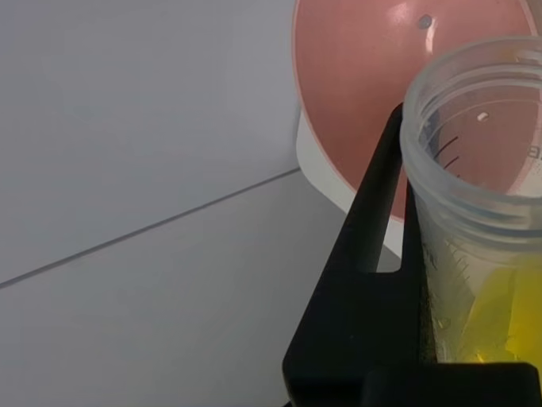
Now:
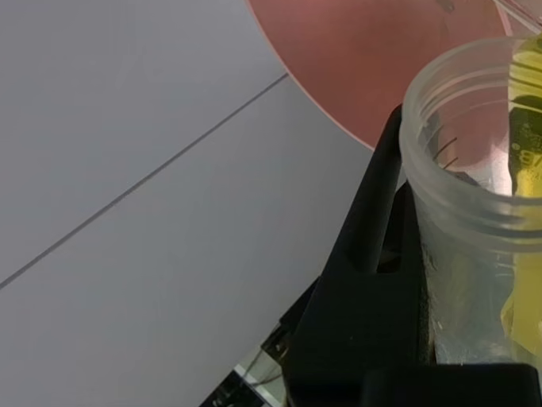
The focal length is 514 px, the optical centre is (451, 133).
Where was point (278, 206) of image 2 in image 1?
[229, 325]
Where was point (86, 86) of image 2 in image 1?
[112, 118]
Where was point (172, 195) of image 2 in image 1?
[136, 269]
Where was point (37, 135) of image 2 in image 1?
[48, 152]
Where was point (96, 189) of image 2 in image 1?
[70, 233]
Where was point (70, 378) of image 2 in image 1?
out of view
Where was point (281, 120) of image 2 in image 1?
[263, 222]
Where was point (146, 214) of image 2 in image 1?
[102, 283]
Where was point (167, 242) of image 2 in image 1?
[108, 328]
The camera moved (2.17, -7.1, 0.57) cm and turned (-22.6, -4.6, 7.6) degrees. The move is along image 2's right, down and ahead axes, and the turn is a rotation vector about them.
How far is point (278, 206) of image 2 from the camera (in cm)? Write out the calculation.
Same point in image 1: (229, 325)
Lens distortion: small
Without the rotation = (229, 325) rotated by (22.6, 4.6, -7.6) degrees = (302, 134)
Shift in y = 134 - 206 = -72 px
Pixels from centre = 134 - 133 = 1 px
Depth = (focal length * move down - pixels from centre * move ahead) / shift = (514 * (-7.1) - 1 * 0.57) / (-72) = (-3649.4 - 0.57) / (-72) = -3649.97 / (-72) = 50.7 cm
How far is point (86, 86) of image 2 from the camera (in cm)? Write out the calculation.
Same point in image 1: (112, 118)
Lens distortion: too large to triangulate
Depth by eye ~ 27.0 cm
